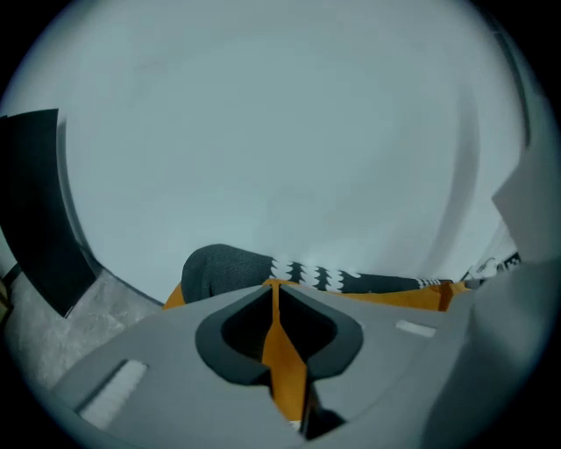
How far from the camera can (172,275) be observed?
0.297 m

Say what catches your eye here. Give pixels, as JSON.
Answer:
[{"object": "pale wall", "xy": [281, 131]}]
